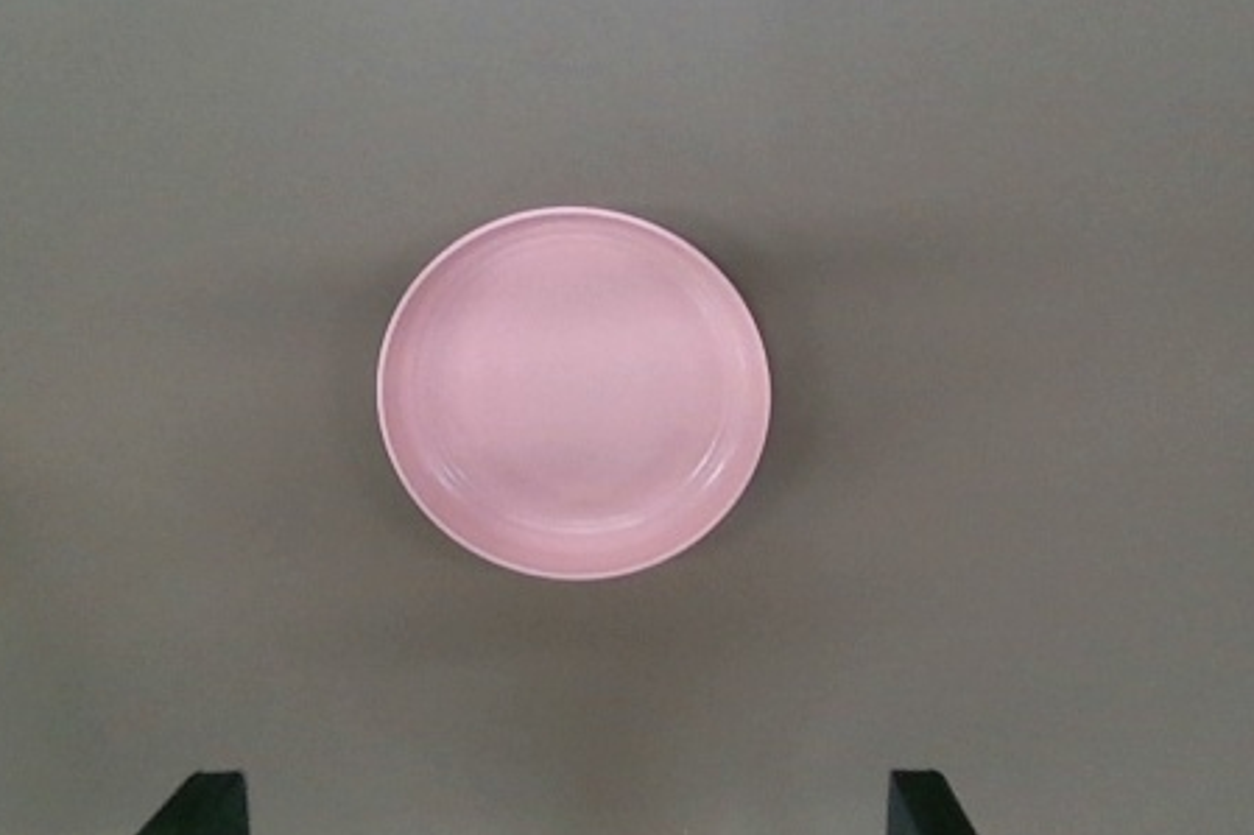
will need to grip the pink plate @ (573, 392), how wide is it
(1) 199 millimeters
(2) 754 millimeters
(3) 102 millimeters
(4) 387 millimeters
1

